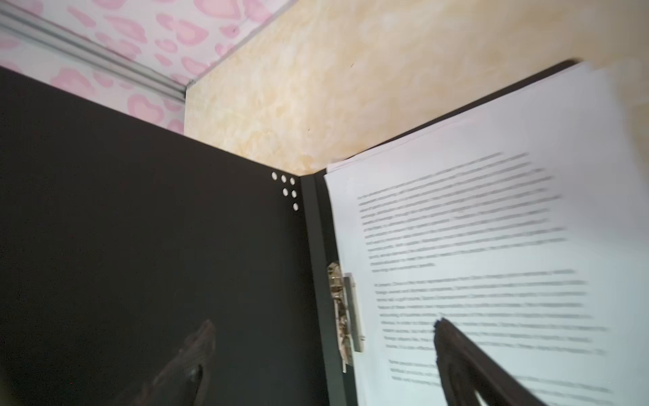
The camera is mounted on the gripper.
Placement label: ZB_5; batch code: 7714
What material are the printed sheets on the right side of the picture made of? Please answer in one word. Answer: Paper
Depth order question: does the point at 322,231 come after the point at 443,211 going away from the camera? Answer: yes
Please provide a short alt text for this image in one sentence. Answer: An open black folder holding printed pages lies on a mottled beige surface.
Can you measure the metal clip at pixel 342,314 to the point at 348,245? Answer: 6.9 centimeters
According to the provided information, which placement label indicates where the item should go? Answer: The placement label is ZB_5.
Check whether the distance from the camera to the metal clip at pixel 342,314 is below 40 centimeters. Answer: yes
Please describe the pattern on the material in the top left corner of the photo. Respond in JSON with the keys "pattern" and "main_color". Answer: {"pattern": "hearts and irregular spots", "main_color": "pink"}
